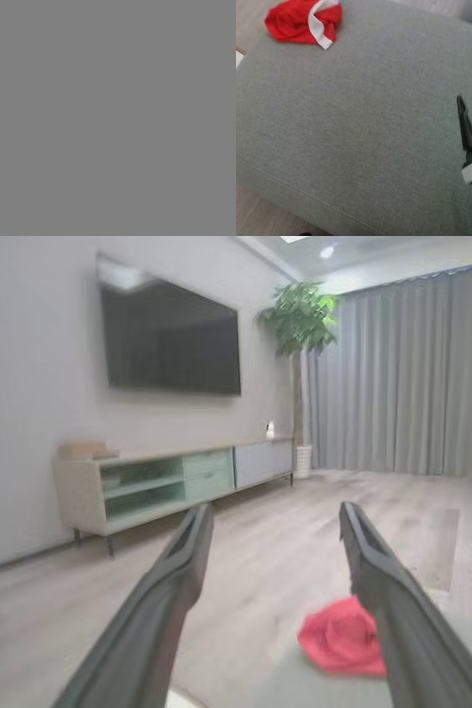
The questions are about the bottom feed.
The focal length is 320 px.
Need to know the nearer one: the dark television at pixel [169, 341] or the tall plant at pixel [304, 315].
The dark television.
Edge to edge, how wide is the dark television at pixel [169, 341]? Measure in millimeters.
703mm.
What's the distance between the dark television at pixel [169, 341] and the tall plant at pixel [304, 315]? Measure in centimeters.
144.9cm.
